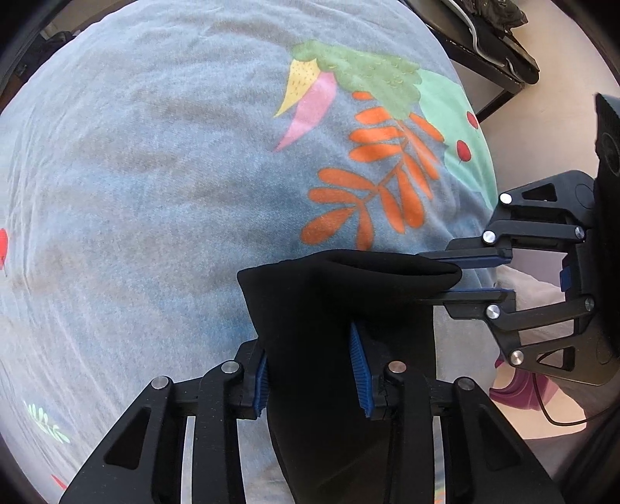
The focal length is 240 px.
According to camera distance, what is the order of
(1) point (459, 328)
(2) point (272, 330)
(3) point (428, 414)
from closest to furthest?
(3) point (428, 414), (2) point (272, 330), (1) point (459, 328)

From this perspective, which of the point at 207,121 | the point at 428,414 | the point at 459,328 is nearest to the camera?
the point at 428,414

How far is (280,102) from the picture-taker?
131mm

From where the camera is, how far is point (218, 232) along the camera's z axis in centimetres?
12.7

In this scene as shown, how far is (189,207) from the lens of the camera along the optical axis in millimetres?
122

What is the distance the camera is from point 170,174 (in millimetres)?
118

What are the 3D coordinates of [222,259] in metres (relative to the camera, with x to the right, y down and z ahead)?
(-0.049, -0.001, 0.129)

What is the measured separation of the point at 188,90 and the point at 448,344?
0.964ft

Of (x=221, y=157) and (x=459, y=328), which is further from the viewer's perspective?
(x=459, y=328)

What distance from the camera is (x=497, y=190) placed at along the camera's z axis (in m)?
0.195

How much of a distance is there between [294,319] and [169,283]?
8.1 cm

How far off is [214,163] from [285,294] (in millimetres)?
89

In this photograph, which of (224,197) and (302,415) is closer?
(302,415)

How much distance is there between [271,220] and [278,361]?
0.078m

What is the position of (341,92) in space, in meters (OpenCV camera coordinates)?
(0.023, -0.122, 0.140)

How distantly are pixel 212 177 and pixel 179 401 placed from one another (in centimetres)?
11.6

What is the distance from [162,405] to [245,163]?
127 mm

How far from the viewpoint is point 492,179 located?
7.48 inches

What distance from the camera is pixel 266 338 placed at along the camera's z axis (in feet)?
0.312

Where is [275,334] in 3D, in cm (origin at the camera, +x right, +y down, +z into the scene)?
(-1.4, 3.1, 9.6)

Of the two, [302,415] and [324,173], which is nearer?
[302,415]

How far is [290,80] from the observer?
0.430 feet

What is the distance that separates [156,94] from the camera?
0.357ft
